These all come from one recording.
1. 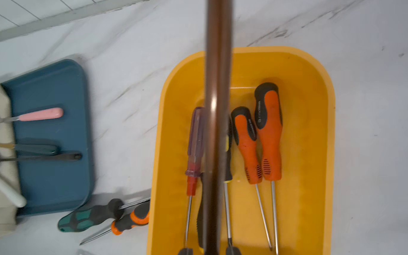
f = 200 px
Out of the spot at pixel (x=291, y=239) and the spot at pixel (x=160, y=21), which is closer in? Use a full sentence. Of the spot at pixel (x=291, y=239) and the spot at pixel (x=160, y=21), the lower depth value goes to the spot at pixel (x=291, y=239).
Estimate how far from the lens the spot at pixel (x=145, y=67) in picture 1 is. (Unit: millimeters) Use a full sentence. The camera sees the spot at pixel (x=145, y=67) in picture 1 at a depth of 307 mm.
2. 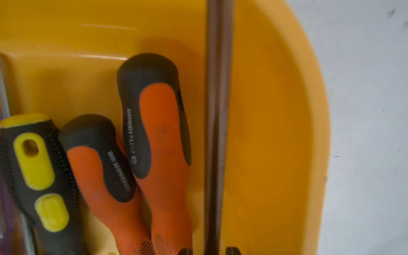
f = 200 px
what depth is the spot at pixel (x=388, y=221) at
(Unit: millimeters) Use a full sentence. The camera sees the spot at pixel (x=388, y=221) at a depth of 139 mm.
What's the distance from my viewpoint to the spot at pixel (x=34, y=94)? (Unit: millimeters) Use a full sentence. The image puts the spot at pixel (x=34, y=94) at a depth of 104 mm.
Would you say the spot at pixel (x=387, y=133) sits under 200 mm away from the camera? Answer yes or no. Yes.
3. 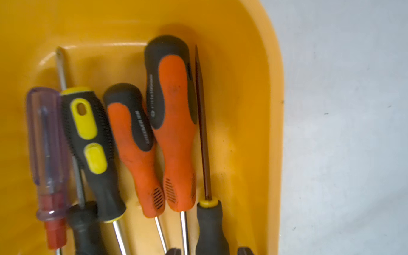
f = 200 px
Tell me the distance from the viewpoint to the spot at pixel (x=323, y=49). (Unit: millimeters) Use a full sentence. The depth at the spot at pixel (x=323, y=49) is 143 mm.
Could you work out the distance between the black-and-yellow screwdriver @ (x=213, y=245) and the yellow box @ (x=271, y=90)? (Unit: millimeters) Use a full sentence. As the crow flies, the black-and-yellow screwdriver @ (x=213, y=245) to the yellow box @ (x=271, y=90) is 103 mm.
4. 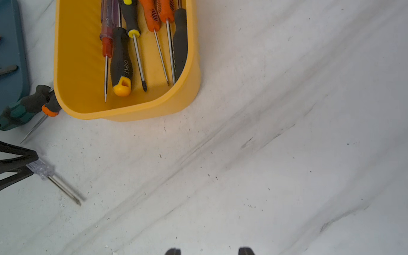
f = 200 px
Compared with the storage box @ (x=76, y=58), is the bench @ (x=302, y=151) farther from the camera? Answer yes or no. No.
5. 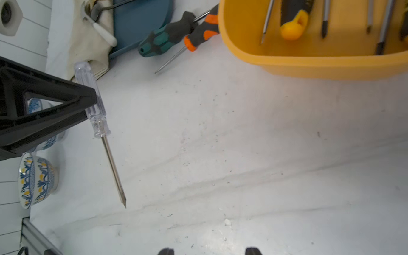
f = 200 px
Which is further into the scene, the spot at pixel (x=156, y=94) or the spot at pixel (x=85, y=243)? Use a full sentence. Out of the spot at pixel (x=156, y=94) and the spot at pixel (x=85, y=243), the one further from the camera is the spot at pixel (x=85, y=243).
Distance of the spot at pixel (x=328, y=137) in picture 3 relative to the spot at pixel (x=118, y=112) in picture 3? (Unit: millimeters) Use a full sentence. The spot at pixel (x=328, y=137) in picture 3 lies at a distance from the spot at pixel (x=118, y=112) in picture 3 of about 147 mm.
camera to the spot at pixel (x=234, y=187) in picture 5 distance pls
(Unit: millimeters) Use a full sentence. The spot at pixel (x=234, y=187) in picture 5 has a depth from the camera of 221 mm.
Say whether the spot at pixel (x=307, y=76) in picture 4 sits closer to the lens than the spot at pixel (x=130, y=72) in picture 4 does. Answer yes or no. Yes.
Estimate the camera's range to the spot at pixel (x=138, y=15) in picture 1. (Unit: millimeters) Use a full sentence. Judging by eye, the spot at pixel (x=138, y=15) in picture 1 is 325 mm from the camera.
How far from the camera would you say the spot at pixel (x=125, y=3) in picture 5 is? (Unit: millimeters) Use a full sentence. From where the picture was taken, the spot at pixel (x=125, y=3) in picture 5 is about 376 mm away.
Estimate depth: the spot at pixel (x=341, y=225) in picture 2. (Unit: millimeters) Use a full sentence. The spot at pixel (x=341, y=225) in picture 2 appears at a camera distance of 134 mm.
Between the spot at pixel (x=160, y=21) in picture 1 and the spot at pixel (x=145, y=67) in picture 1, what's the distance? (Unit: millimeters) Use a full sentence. The 3D distance between the spot at pixel (x=160, y=21) in picture 1 and the spot at pixel (x=145, y=67) in picture 1 comes to 69 mm.
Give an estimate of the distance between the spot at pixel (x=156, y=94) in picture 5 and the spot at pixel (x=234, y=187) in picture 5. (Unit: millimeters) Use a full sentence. The straight-line distance between the spot at pixel (x=156, y=94) in picture 5 and the spot at pixel (x=234, y=187) in picture 5 is 181 mm.
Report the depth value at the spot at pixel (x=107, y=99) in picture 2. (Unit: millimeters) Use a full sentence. Looking through the camera, the spot at pixel (x=107, y=99) in picture 2 is about 108 mm away.
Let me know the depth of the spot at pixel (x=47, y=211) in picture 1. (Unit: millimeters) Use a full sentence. Along the camera's viewing axis, the spot at pixel (x=47, y=211) in picture 1 is 302 mm out.
